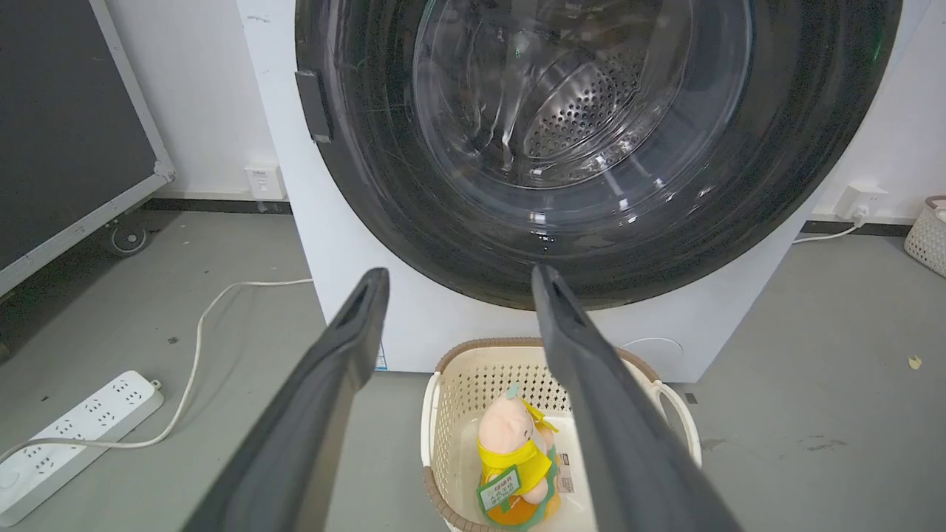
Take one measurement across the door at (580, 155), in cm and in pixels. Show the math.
Real size ≈ 47.3 cm
Endpoints: (321, 155), (840, 155)
Size in the image = 840 - 321 = 519 px
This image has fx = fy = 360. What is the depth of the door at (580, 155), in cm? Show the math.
Distance = focal length * real size / size in the image = 360 * 47.3 / 519 = 32.8 cm
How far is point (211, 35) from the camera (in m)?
0.785
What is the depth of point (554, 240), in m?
0.406
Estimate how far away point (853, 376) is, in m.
0.632
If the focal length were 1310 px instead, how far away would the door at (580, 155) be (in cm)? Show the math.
Distance = focal length * real size / size in the image = 1310 * 47.3 / 519 = 119.4 cm
